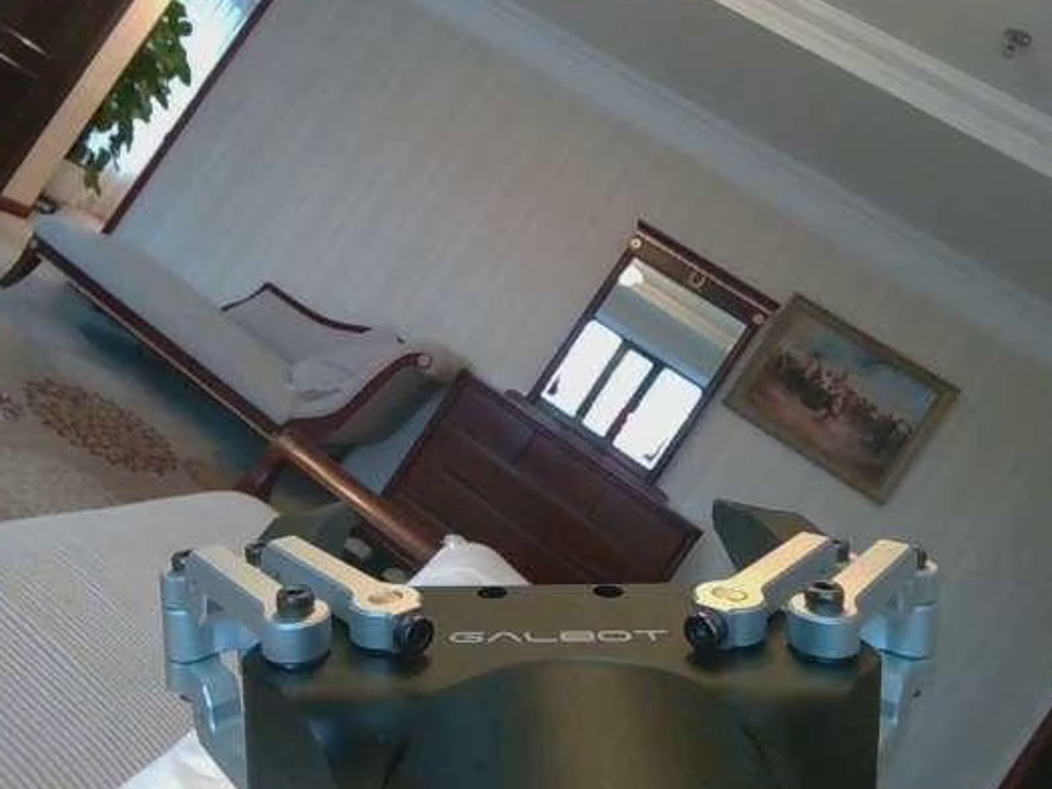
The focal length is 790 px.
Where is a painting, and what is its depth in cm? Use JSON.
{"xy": [834, 394], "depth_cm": 349.5}
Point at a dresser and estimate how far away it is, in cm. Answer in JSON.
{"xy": [494, 474], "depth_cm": 322.1}
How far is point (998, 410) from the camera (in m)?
3.38
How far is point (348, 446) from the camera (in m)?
3.50
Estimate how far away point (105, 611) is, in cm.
102.7
